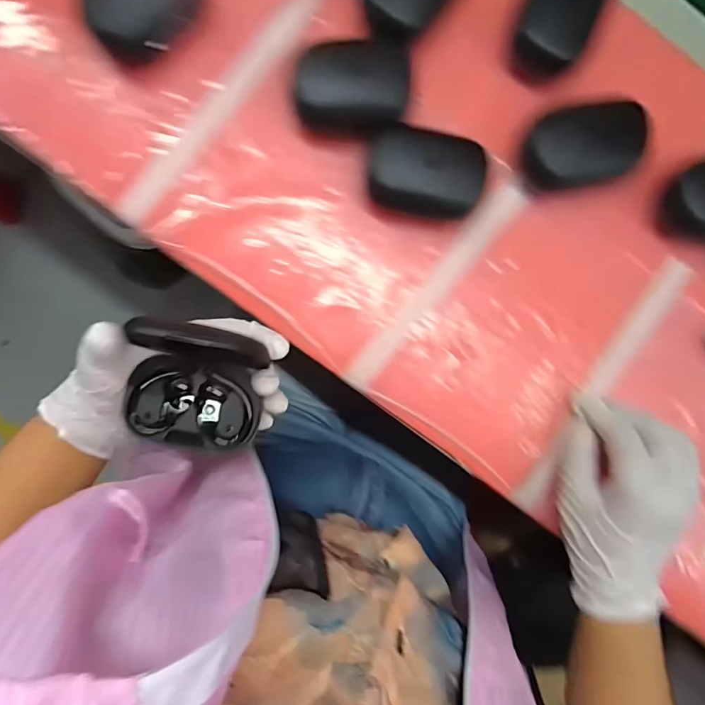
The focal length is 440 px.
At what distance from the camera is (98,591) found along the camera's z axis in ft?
0.605

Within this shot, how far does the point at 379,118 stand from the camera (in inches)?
12.56

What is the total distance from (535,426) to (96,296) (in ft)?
3.710

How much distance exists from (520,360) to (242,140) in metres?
0.262

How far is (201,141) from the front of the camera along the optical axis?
1.041 feet

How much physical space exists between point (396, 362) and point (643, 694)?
0.918 feet

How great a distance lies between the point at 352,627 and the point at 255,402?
14.5 cm

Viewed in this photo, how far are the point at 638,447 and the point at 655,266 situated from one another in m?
0.137

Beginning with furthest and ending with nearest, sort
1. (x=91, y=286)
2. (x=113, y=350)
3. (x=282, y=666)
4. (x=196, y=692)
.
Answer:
(x=91, y=286), (x=113, y=350), (x=282, y=666), (x=196, y=692)

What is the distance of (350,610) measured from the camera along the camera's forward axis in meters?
0.217

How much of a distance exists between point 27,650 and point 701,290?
1.485 feet

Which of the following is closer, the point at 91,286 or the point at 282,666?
the point at 282,666

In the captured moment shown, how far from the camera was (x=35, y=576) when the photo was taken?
0.515 feet

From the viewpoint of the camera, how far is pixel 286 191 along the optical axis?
12.69 inches

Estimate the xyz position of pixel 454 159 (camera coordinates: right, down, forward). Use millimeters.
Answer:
(70, -133, 314)

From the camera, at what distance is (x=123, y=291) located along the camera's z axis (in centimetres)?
111.9

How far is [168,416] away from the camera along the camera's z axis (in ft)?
0.903

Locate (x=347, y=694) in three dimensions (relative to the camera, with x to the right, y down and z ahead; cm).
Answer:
(-0.2, 15.8, 19.6)

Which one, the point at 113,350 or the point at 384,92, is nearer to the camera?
the point at 113,350

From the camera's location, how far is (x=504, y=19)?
0.321 m

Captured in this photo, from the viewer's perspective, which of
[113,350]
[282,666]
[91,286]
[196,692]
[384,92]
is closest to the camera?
[196,692]

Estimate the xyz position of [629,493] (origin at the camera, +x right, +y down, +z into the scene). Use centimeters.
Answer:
(18.2, 9.4, 29.5)

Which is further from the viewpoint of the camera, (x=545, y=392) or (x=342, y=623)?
(x=545, y=392)
